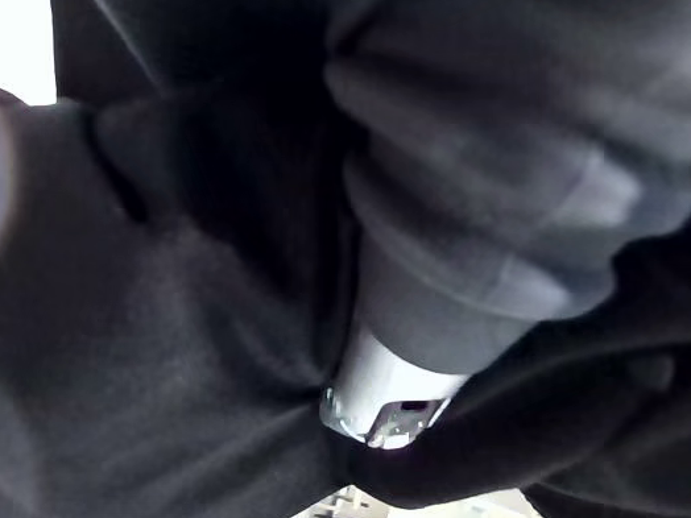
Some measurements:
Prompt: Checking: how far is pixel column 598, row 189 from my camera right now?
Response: About 54 mm

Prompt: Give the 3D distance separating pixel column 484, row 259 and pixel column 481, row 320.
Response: About 11 mm

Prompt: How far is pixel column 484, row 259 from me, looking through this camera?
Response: About 55 mm

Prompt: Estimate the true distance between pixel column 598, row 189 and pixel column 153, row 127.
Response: About 68 mm

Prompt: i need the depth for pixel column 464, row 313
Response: About 59 mm

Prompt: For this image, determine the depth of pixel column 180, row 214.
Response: About 73 mm

